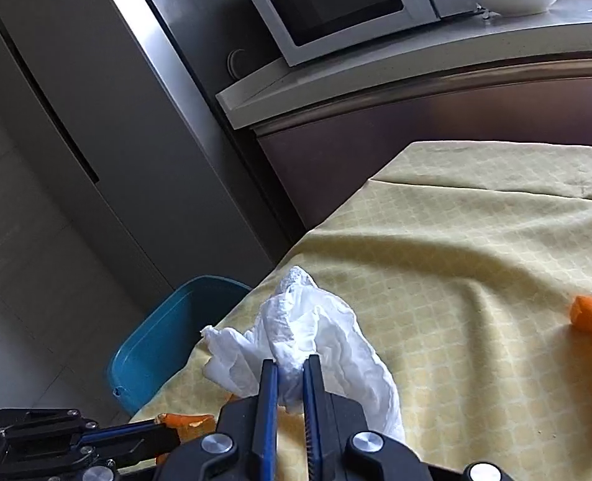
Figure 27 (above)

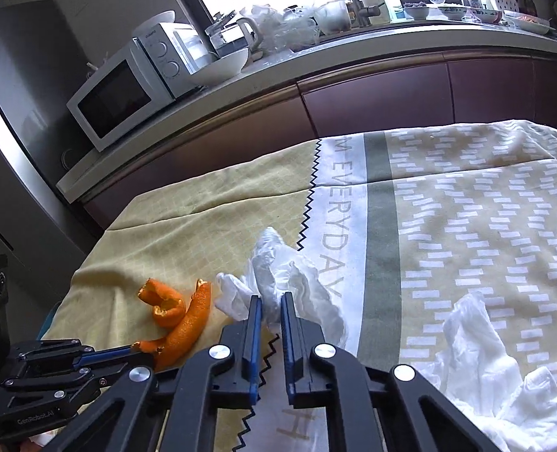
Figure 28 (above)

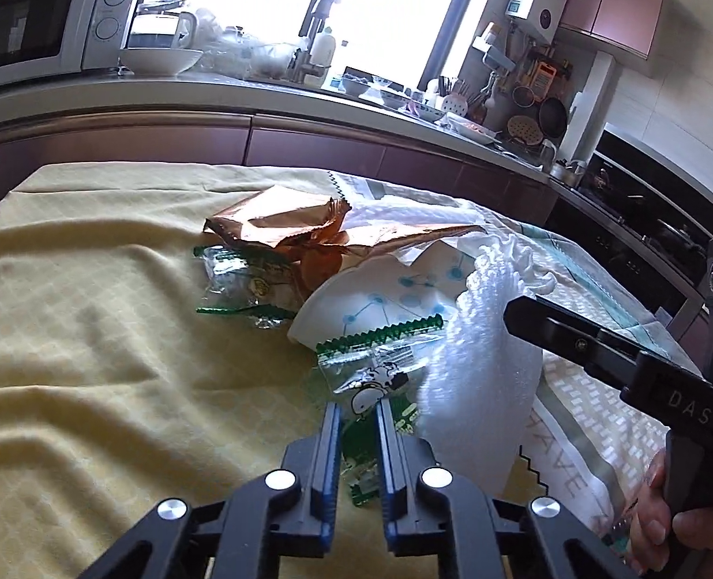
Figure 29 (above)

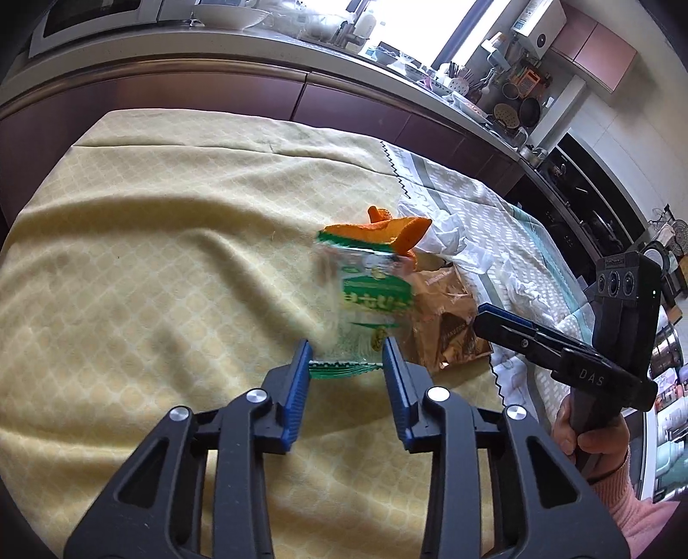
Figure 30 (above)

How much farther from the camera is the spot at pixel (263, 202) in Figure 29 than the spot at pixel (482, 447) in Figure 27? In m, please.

0.090 metres

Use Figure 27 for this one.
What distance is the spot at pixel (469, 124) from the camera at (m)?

0.517 metres

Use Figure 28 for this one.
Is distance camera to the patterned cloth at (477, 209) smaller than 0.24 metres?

yes

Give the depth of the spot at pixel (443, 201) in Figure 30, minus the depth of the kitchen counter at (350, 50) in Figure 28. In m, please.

-0.072 metres

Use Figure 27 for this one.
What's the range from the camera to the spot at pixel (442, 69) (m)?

0.480 metres

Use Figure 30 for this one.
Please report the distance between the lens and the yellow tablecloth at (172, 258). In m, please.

0.122 metres

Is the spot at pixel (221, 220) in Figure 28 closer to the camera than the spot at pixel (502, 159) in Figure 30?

yes

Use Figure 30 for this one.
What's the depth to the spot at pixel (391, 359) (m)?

0.101 metres

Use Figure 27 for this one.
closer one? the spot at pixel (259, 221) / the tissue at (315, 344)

the tissue at (315, 344)

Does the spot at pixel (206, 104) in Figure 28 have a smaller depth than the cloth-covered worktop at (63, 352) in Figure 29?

no

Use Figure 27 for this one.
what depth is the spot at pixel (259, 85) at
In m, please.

0.786 metres

